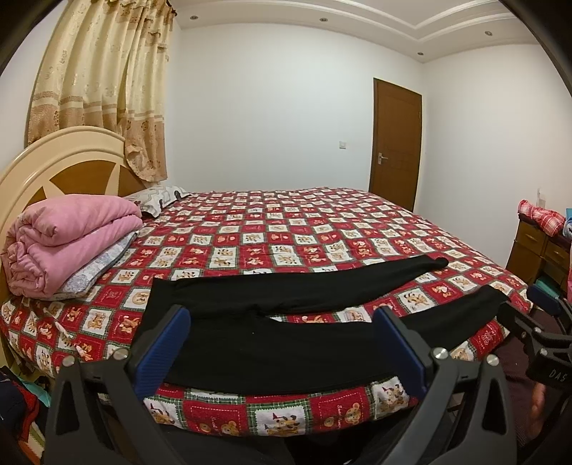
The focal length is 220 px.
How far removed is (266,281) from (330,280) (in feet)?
0.53

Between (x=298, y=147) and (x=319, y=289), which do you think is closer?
(x=319, y=289)

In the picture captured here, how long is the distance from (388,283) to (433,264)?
8.27 inches

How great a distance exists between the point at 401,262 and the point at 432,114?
10.197 feet

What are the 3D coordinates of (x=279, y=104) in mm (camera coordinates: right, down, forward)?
(-4, -1608, 2158)

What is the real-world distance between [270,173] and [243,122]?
2.275ft

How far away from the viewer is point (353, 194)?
160.4cm

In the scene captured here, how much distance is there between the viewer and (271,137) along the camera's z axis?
2310 mm

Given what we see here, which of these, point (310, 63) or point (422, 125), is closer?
point (310, 63)

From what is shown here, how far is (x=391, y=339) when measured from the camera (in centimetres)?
9.2

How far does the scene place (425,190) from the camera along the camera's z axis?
2672 mm

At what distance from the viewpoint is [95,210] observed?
0.49 m

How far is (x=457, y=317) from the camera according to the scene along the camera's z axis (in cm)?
34.8

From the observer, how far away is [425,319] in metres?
0.38

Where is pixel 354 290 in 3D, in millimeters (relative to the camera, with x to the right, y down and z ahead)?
(181, 113, 500)

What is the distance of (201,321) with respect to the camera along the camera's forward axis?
0.38 meters

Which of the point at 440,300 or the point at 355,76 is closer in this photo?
the point at 440,300

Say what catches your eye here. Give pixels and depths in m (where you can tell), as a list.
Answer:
- folded pink quilt (68,236)
- cream headboard (54,161)
- red patterned bedspread (286,243): 0.775 m
- brown door (397,143): 2.501 m
- wooden dresser (540,250)
- pillow (157,197): 1.082 m
